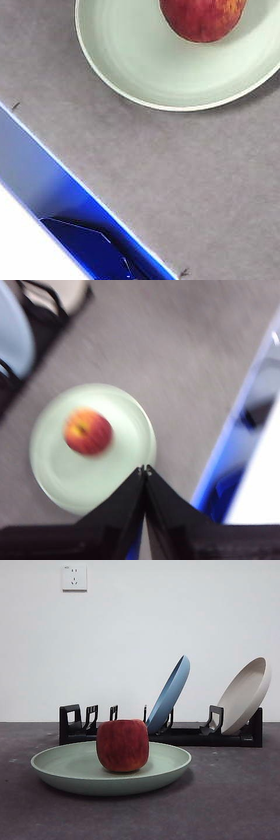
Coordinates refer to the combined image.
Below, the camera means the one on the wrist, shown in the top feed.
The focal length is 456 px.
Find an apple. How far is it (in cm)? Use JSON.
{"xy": [203, 1], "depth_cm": 34.8}
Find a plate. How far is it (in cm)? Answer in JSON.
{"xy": [135, 53], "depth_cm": 42.1}
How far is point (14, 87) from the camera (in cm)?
43.2
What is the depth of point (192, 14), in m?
0.357
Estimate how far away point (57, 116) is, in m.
0.421
